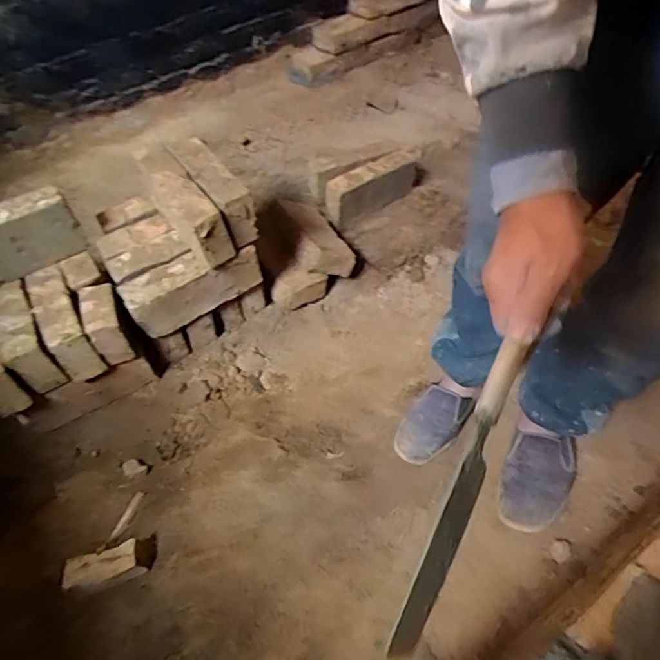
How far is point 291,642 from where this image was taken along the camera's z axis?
2.404ft

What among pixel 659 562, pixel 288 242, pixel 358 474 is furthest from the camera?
pixel 288 242

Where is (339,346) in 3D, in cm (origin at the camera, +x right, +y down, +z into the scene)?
(2.1, 3.6, 111.5)

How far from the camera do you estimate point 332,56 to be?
187.7 cm

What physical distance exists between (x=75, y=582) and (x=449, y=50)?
2050 millimetres

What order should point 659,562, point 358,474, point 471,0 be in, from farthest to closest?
point 358,474
point 659,562
point 471,0

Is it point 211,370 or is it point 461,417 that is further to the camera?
point 211,370

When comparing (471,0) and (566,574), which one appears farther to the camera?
(566,574)

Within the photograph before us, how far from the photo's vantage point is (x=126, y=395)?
1021mm

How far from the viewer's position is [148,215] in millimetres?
1023

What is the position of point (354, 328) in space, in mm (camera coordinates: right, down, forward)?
(55, -4, 1142)

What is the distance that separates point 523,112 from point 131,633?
848 millimetres

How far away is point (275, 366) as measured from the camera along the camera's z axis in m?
1.064

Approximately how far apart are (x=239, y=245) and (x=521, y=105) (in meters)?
0.620

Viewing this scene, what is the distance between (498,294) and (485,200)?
10.92 inches

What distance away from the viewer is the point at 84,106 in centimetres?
169.2

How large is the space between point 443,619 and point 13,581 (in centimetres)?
68.2

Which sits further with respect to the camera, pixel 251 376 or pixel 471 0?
pixel 251 376

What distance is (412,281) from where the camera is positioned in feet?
3.910

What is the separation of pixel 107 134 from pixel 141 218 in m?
0.947

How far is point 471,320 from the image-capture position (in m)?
0.813

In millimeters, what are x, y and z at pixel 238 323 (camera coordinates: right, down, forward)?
(-200, -15, 1103)

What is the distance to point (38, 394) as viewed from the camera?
0.904m
